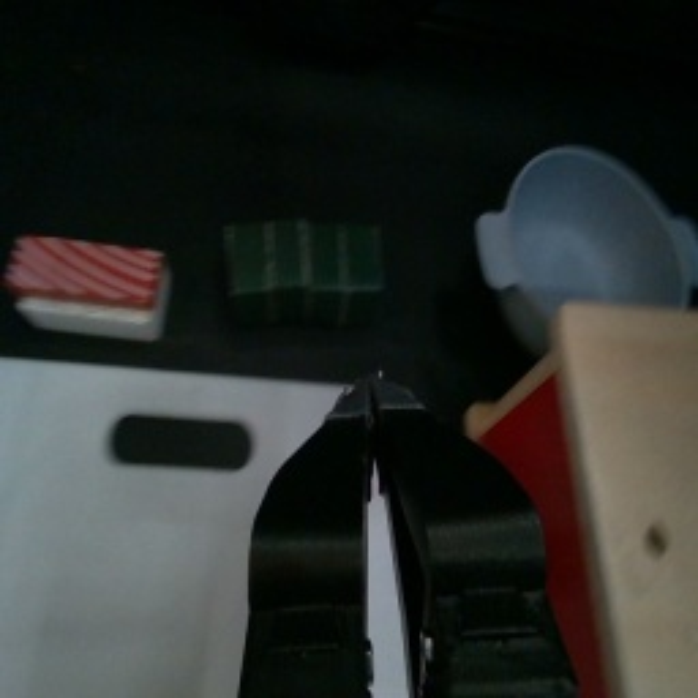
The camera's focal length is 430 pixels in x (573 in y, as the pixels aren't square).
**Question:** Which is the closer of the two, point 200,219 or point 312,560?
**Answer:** point 312,560

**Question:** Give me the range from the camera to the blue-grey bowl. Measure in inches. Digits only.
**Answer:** 13

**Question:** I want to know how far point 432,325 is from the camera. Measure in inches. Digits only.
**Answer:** 12

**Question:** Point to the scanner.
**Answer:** Not visible

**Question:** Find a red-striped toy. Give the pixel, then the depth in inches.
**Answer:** 88,279, 10 inches

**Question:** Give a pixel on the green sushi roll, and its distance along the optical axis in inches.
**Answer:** 301,260, 11 inches

